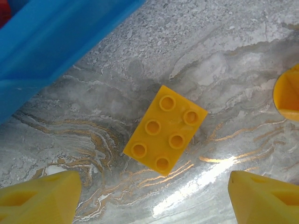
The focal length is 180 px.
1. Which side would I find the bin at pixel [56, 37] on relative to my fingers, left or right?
left
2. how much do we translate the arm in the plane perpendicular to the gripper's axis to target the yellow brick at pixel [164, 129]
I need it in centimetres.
0.6 right / 1.6 up
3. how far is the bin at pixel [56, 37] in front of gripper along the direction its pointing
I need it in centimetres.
1.4
